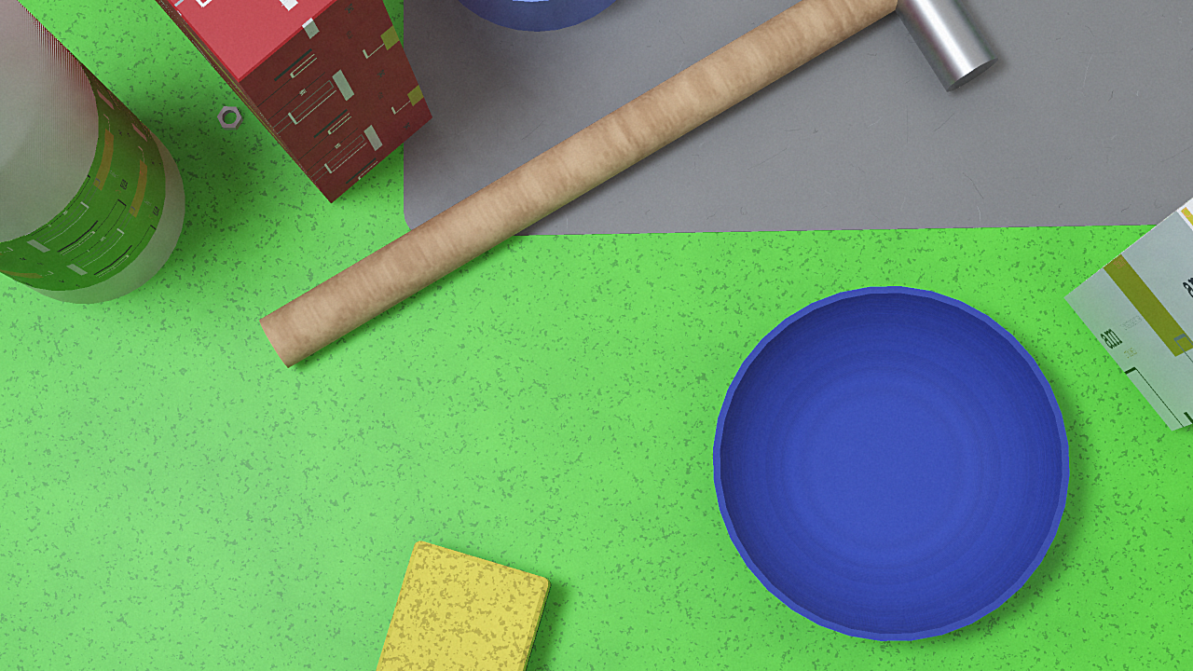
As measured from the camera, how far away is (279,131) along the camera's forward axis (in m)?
0.829

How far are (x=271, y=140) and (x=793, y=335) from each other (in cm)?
25.0

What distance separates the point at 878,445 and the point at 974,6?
203mm

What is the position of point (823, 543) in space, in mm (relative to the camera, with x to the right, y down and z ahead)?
(98, 90, 942)

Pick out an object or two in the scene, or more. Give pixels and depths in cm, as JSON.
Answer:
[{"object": "nut", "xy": [225, 113], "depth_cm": 97.5}]

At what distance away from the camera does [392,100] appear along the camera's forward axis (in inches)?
35.61

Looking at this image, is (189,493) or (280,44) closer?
(280,44)

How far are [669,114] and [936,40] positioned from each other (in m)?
0.121

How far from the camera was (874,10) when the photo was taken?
0.955 metres

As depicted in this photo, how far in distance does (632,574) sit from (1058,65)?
0.295 meters

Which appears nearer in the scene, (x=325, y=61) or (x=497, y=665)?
(x=325, y=61)

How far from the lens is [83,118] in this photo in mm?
797

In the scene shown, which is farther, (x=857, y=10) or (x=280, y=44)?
(x=857, y=10)

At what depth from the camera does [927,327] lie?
3.072ft

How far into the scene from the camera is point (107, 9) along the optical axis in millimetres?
985

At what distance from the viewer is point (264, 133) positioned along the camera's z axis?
976 millimetres

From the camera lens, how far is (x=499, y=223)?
3.096 ft

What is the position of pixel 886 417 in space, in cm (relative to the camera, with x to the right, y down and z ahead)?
(12.7, 3.6, 94.9)
